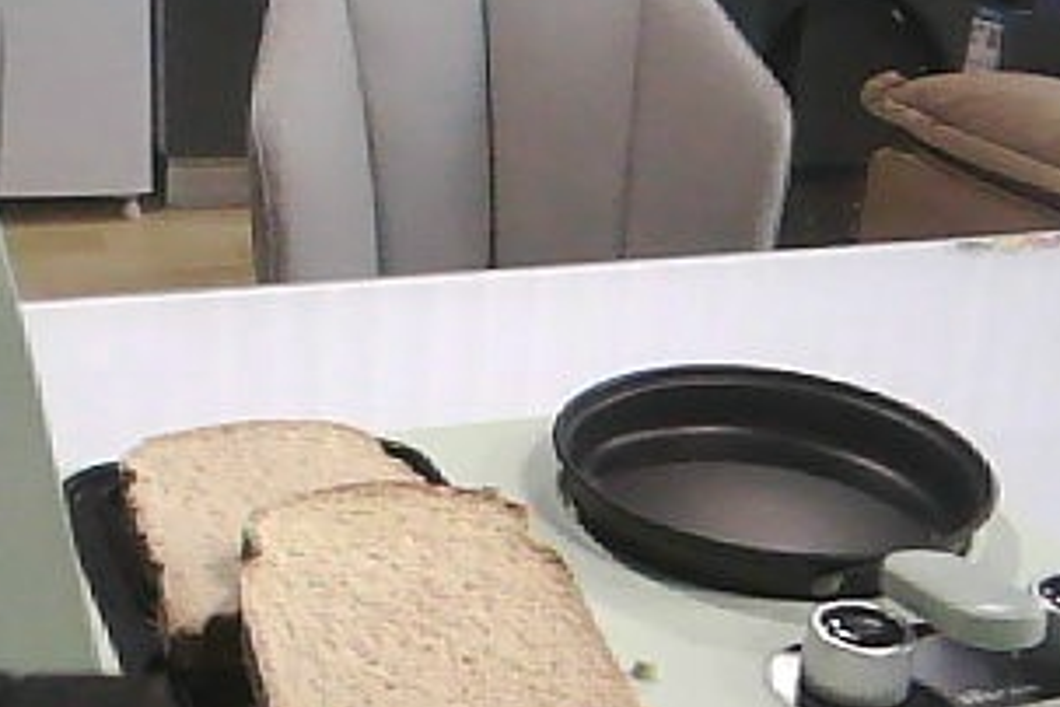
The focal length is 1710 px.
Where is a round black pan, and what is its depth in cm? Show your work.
Location: (746, 481)
Edge pixels: (557, 456), (991, 510)
Apparent span = sqrt((991 - 557)^2 + (510 - 456)^2) = 437 px
Physical span ≈ 16.1 cm
Depth = focal length * physical span / apparent span = 1710 * 16.1 / 437 = 63.0 cm
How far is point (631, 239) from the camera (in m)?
1.534
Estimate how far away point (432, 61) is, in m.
1.479
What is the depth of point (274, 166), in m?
1.350
